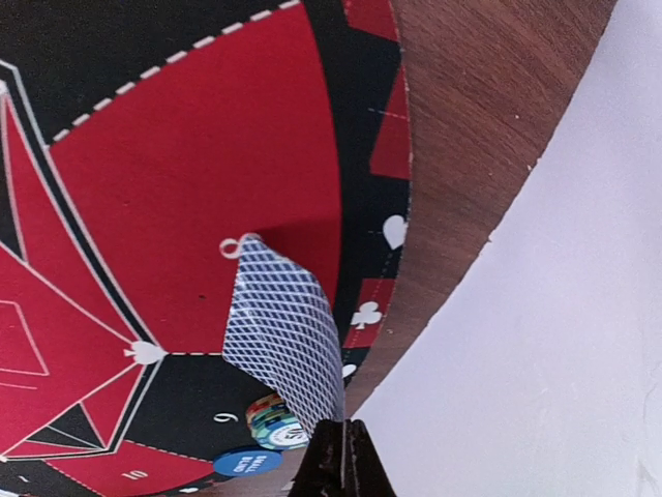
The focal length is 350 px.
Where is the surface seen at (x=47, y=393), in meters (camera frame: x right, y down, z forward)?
(-0.140, 0.072, 0.120)

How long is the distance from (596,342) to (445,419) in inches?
3.89

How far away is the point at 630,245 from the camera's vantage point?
0.397 ft

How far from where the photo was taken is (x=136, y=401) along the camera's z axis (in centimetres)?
13.9

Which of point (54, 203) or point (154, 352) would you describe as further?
point (154, 352)

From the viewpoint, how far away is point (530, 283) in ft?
0.528

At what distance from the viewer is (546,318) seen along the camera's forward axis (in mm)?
152

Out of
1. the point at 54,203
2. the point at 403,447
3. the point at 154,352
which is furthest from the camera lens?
the point at 403,447

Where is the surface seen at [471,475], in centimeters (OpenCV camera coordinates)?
(8.0, 13.5, 16.6)

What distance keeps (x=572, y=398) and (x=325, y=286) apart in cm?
13.4

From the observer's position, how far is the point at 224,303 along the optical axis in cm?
12.1

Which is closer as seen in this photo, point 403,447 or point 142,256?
point 142,256

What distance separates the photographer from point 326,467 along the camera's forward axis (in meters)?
0.067

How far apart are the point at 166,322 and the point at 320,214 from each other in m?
0.069

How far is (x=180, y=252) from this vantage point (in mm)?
104

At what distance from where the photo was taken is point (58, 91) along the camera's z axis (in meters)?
0.065

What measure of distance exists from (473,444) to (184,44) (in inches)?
8.80

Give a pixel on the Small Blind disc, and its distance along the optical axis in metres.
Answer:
(246, 462), 0.199 metres
